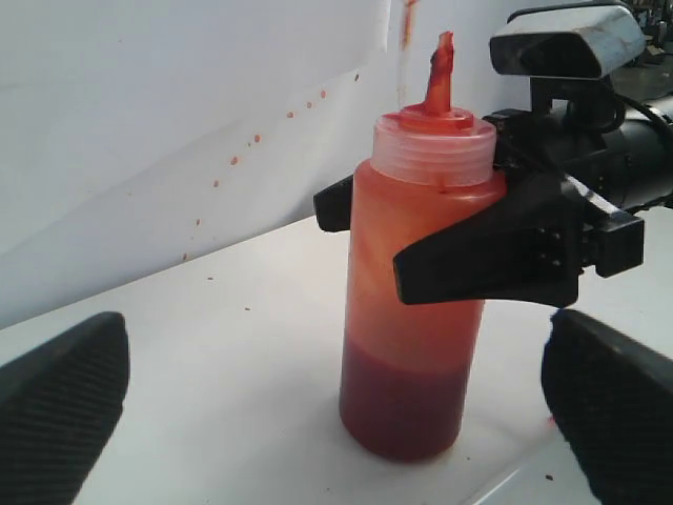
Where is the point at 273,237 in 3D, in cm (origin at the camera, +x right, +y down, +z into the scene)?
(-5.9, 0.8, 49.9)

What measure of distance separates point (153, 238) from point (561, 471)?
0.319 metres

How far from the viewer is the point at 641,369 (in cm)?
8.2

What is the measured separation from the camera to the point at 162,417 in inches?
11.27

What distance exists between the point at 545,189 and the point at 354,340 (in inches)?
4.72

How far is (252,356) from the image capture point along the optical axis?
1.114 ft

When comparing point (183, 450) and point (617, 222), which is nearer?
point (617, 222)

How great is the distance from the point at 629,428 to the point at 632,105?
222 mm

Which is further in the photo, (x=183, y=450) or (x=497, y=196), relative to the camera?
(x=183, y=450)

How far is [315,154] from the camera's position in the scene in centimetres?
52.7

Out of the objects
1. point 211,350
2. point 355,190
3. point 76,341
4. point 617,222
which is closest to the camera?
point 76,341

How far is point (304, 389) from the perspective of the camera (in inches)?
12.46

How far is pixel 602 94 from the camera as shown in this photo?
0.233 metres

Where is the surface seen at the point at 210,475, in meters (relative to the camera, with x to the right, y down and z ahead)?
(-0.061, 0.121, 0.257)

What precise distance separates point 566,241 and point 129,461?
22.7cm

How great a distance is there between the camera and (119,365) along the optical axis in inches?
3.97

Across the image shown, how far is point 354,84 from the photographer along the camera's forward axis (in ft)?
1.747

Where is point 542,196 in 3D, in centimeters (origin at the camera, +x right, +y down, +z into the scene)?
(7.7, -1.2, 19.4)

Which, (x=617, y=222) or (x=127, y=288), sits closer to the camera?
(x=617, y=222)

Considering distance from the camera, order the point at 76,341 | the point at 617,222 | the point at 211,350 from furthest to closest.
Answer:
1. the point at 211,350
2. the point at 617,222
3. the point at 76,341

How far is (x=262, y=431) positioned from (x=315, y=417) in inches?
1.26

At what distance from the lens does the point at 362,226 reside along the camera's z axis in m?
0.237
